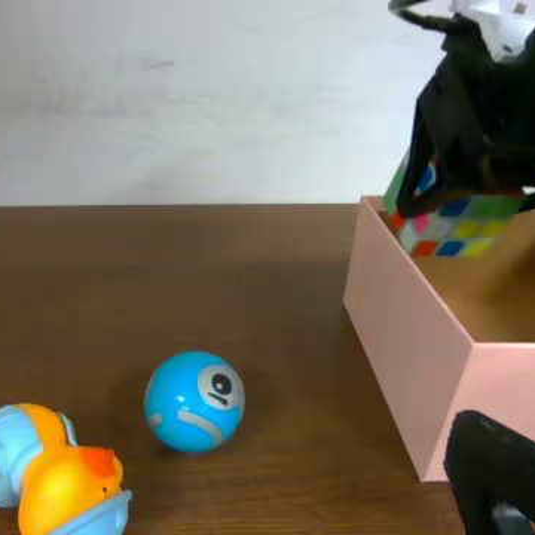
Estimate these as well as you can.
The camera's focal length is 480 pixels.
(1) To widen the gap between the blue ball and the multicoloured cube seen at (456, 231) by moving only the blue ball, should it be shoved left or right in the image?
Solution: Left
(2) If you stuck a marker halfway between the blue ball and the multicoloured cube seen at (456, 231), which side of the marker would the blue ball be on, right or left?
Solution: Left
